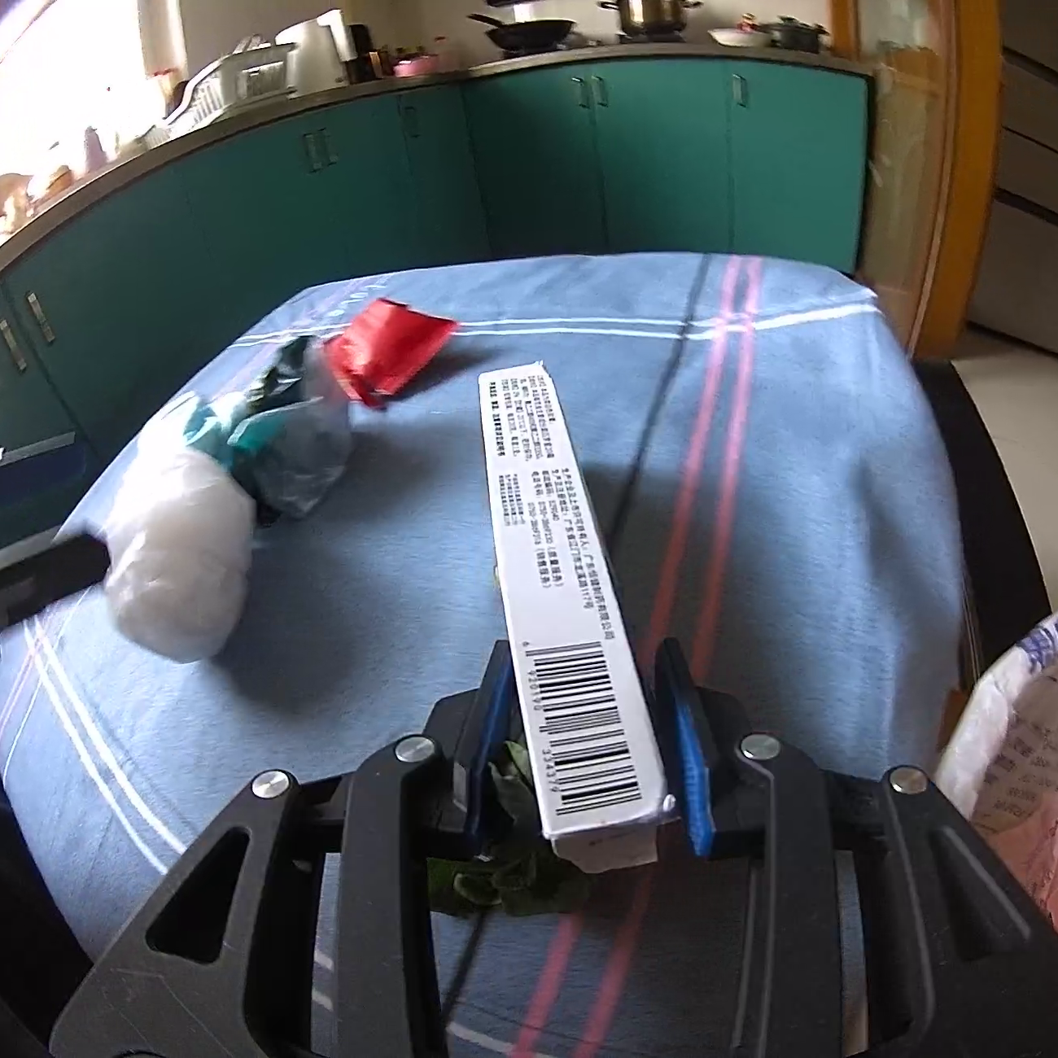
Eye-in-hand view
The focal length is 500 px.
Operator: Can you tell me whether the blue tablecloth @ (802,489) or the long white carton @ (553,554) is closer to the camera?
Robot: the long white carton
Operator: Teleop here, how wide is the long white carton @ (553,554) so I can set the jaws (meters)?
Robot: 0.023 m
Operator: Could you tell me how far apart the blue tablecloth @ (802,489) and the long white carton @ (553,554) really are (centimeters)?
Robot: 10.6 cm
